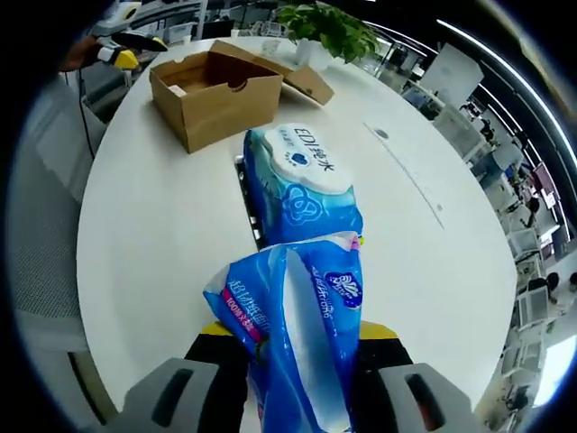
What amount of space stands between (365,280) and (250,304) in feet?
0.524

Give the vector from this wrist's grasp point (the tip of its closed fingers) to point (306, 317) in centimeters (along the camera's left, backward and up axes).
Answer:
(0.8, 5.7, 2.1)

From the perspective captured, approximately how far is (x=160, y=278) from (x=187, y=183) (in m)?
0.116

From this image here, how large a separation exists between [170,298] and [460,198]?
632 mm

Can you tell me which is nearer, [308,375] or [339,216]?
[308,375]

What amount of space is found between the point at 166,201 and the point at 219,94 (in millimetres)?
145

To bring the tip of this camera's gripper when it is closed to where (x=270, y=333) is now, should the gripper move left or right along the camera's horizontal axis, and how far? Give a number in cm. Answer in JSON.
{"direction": "left", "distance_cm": 2.2}

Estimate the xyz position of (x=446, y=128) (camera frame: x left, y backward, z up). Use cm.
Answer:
(-128.4, -108.8, 89.5)

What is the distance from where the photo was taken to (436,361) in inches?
6.68

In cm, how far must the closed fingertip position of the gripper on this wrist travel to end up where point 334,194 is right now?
9.4

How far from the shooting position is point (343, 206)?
0.526ft

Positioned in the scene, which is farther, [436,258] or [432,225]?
[432,225]

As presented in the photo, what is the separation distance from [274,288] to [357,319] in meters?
0.039

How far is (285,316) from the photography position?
0.070 metres

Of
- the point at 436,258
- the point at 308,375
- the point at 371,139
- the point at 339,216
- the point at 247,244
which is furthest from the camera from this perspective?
the point at 371,139

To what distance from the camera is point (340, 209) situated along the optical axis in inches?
6.30

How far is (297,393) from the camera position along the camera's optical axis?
0.184 ft

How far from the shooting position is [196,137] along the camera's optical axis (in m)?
0.205

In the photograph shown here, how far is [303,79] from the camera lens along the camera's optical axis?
0.234m

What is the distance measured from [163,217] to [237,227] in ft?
0.289

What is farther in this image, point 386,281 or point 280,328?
point 386,281

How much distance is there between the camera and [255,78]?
18.7 centimetres

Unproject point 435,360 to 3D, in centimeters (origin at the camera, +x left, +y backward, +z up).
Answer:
(-19.3, -17.0, -18.1)

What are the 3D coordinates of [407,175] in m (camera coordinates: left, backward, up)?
(-0.216, -0.323, 0.112)

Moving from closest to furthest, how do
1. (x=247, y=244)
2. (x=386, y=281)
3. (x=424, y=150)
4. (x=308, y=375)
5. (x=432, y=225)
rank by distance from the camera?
(x=308, y=375)
(x=247, y=244)
(x=386, y=281)
(x=432, y=225)
(x=424, y=150)

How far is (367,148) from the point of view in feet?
1.060

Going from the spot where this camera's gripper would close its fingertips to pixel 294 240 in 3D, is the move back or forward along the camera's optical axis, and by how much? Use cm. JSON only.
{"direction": "forward", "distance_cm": 2.1}
